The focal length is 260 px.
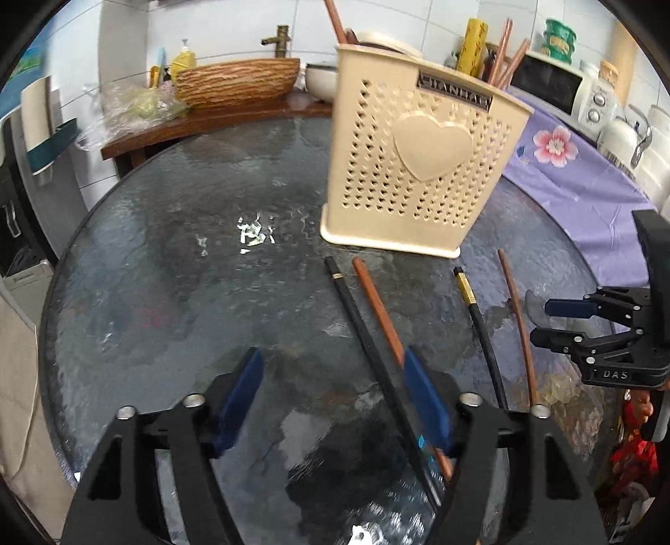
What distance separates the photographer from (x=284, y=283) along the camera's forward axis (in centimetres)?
18.7

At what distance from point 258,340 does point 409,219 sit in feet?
0.481

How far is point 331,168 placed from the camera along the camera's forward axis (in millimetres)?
171

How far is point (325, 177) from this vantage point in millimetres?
303

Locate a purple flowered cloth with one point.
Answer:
(577, 176)

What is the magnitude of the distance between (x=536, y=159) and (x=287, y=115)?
29.46 inches

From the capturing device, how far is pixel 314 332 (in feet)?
0.535

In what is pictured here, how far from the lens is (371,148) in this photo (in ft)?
0.504

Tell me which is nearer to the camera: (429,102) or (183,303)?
(429,102)

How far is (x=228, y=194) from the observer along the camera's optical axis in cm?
25.8

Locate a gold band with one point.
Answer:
(465, 287)

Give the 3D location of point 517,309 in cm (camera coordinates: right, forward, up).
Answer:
(16.6, 18.9, -2.5)

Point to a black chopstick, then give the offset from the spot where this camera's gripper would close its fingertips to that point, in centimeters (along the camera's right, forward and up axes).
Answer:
(364, 330), offset (2.0, 3.3, 0.3)

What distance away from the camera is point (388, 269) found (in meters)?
0.207

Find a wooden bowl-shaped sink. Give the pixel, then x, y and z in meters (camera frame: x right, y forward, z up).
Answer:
(238, 84), at (-0.242, 0.470, 0.497)

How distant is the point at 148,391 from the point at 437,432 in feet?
0.522

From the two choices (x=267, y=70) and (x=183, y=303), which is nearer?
(x=183, y=303)

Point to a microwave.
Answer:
(557, 87)

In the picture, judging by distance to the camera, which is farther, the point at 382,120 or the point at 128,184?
the point at 128,184

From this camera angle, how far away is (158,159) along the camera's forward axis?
325 millimetres

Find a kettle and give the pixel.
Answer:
[624,138]

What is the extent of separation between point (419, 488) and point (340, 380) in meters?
0.082

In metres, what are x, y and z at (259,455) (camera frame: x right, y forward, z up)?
(-0.040, 0.109, -0.091)
